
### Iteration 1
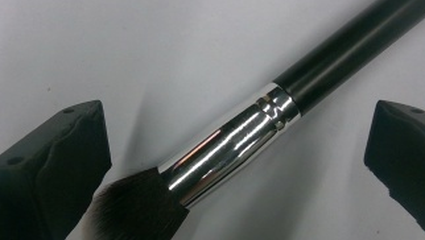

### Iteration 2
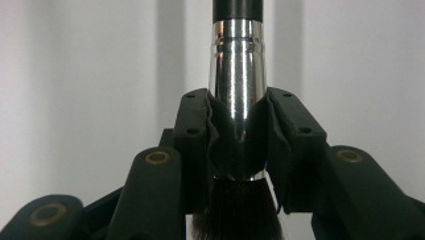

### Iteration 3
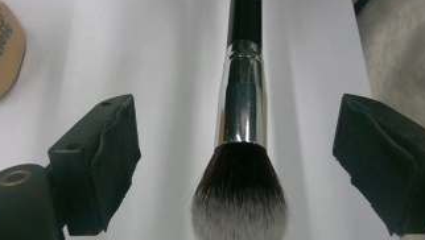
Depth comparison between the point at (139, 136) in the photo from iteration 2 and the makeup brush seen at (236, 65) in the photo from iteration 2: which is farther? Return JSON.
{"estimate": "point at (139, 136) in the photo from iteration 2"}

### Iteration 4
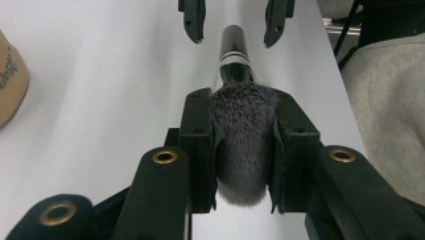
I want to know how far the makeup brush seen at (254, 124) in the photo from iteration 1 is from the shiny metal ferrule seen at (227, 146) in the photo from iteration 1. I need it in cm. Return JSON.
{"estimate_cm": 1.2}
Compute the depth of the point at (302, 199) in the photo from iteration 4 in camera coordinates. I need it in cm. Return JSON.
{"estimate_cm": 8.8}
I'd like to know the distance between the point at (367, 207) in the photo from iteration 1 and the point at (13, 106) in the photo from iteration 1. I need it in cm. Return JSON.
{"estimate_cm": 14.8}
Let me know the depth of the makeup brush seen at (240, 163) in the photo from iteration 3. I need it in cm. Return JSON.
{"estimate_cm": 9.0}
